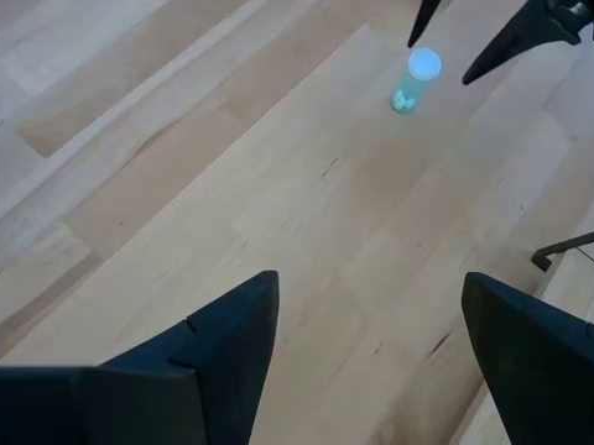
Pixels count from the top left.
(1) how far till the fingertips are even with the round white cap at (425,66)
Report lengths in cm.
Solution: 24.9 cm
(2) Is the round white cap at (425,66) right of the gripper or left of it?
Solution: right
